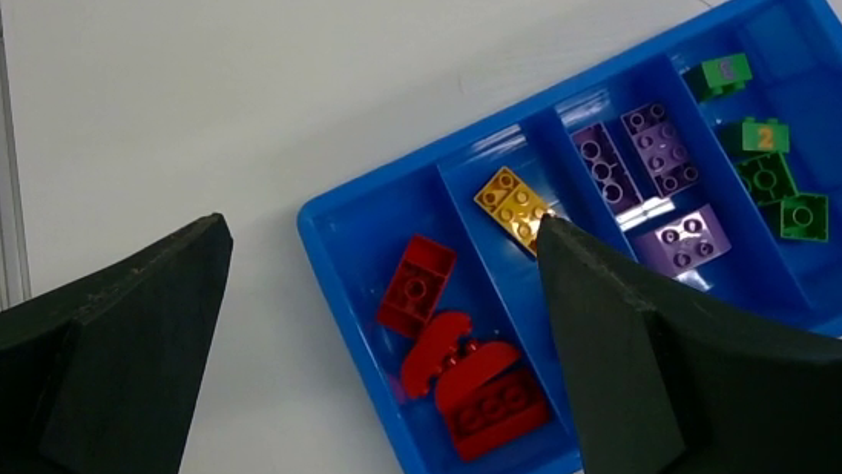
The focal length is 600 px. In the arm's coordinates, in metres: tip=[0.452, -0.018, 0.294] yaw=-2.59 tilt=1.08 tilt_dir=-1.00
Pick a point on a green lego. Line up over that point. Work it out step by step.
Green lego: pixel (798, 218)
Going straight down, the gripper lands at: (411, 262)
Offset right in the picture ≈ 0.259 m
Offset up in the picture ≈ 0.025 m
Picture right, in the arm's axes = (cos(yaw), sin(yaw)) = (cos(-2.59), sin(-2.59)) = (-0.852, -0.524)
Picture up, in the arm's axes = (-sin(yaw), cos(yaw)) = (0.524, -0.852)
Move = offset right × picture right + offset up × picture up = 0.259 × (-0.852, -0.524) + 0.025 × (0.524, -0.852) = (-0.208, -0.157) m
Target = tip + move = (0.452, -0.018) + (-0.208, -0.157) = (0.244, -0.175) m
Distance to move = √((-0.208)² + (-0.157)²) = 0.261 m
Lined up before moving (within 0.02 m)? 0.261 ≥ 0.02, so no
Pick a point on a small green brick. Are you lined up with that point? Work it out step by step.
Small green brick: pixel (767, 177)
Going straight down, the gripper lands at: (411, 262)
Offset right in the picture ≈ 0.236 m
Offset up in the picture ≈ 0.052 m
Picture right, in the arm's axes = (cos(yaw), sin(yaw)) = (cos(-2.59), sin(-2.59)) = (-0.852, -0.524)
Picture up, in the arm's axes = (-sin(yaw), cos(yaw)) = (0.524, -0.852)
Move = offset right × picture right + offset up × picture up = 0.236 × (-0.852, -0.524) + 0.052 × (0.524, -0.852) = (-0.174, -0.168) m
Target = tip + move = (0.452, -0.018) + (-0.174, -0.168) = (0.278, -0.186) m
Distance to move = √((-0.174)² + (-0.168)²) = 0.242 m
Lined up (within 0.02 m)? 0.242 ≥ 0.02, so no
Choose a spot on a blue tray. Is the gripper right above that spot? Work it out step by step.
Blue tray: pixel (812, 83)
Going straight down, the gripper lands at: (411, 262)
Offset right in the picture ≈ 0.262 m
Offset up in the picture ≈ 0.110 m
Picture right, in the arm's axes = (cos(yaw), sin(yaw)) = (cos(-2.59), sin(-2.59)) = (-0.852, -0.524)
Picture up, in the arm's axes = (-sin(yaw), cos(yaw)) = (0.524, -0.852)
Move = offset right × picture right + offset up × picture up = 0.262 × (-0.852, -0.524) + 0.110 × (0.524, -0.852) = (-0.166, -0.231) m
Target = tip + move = (0.452, -0.018) + (-0.166, -0.231) = (0.286, -0.249) m
Distance to move = √((-0.166)² + (-0.231)²) = 0.284 m
Lined up (within 0.02 m)? 0.284 ≥ 0.02, so no
